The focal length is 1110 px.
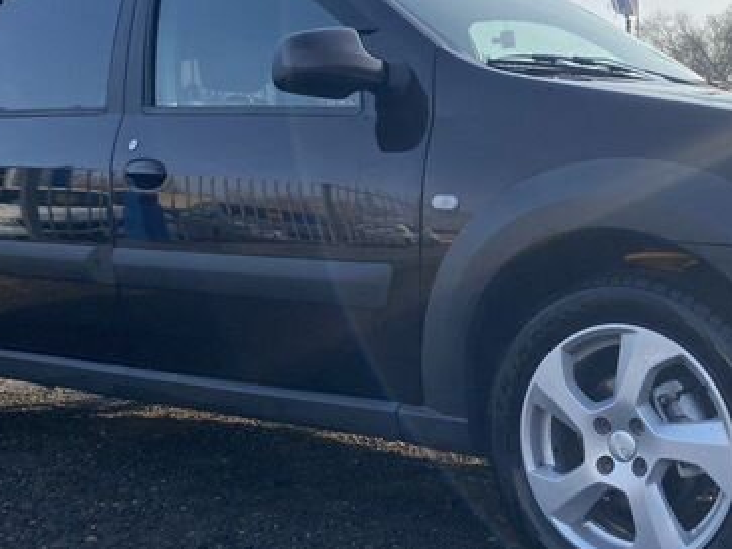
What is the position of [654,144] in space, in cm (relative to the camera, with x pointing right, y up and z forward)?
(69, 31, 259)

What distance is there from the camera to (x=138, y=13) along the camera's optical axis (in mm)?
3839

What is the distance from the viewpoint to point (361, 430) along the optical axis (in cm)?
316

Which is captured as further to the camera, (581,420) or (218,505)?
(218,505)

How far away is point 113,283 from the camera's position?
12.3 feet

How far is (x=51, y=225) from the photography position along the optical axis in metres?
3.94

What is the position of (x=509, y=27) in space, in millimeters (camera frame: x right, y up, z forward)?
(452, 780, 3472)

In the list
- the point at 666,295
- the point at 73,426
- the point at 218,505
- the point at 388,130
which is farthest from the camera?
the point at 73,426

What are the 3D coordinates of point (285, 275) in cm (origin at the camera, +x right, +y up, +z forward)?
(-23, 0, 323)

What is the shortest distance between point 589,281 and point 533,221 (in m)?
0.21

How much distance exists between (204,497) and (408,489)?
0.67m

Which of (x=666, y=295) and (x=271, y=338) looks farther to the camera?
(x=271, y=338)

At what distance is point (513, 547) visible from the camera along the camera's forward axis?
3.07m

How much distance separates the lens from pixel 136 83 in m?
3.75

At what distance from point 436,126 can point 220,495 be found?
5.02 feet

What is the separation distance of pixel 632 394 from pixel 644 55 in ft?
5.68

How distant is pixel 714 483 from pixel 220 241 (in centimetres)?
164

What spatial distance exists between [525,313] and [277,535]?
39.9 inches

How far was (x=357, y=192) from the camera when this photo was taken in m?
3.07

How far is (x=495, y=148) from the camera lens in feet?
9.31

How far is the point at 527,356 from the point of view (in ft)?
8.99

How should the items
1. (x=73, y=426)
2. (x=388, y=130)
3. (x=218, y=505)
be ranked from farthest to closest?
(x=73, y=426), (x=218, y=505), (x=388, y=130)
